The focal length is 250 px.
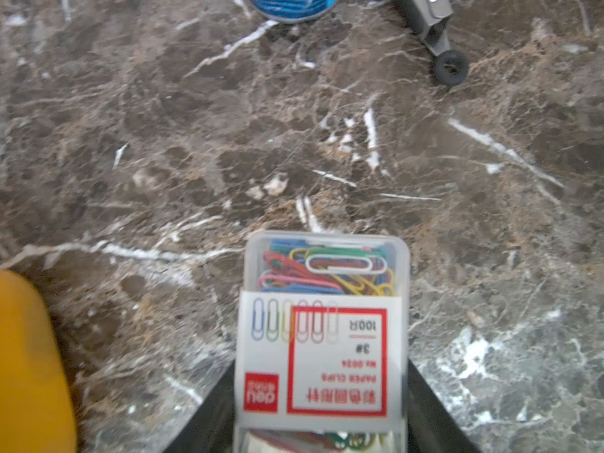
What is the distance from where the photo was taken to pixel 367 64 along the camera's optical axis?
174 mm

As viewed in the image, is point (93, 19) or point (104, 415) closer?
point (104, 415)

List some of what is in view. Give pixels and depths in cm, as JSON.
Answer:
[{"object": "small black wheel", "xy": [440, 71], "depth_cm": 16.2}]

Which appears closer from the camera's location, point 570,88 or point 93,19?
point 570,88

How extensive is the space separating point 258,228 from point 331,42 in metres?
0.132

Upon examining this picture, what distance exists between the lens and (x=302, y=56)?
0.587 ft

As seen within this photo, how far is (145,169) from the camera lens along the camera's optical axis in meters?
0.182

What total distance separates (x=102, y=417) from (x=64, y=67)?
0.735 feet

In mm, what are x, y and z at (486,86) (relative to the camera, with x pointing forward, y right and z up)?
(164, 127, 90)

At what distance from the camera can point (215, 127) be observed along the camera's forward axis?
0.591 ft

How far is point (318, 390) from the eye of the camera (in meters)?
0.068

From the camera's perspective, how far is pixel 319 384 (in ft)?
0.224

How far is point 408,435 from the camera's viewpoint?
69 millimetres

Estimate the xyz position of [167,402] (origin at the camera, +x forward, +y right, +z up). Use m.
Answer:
(0.166, -0.083, -0.103)

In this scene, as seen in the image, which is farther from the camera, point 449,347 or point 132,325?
point 132,325

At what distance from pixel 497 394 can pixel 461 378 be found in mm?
23

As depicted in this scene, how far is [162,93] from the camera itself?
18.6 centimetres

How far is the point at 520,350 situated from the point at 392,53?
20.1 centimetres
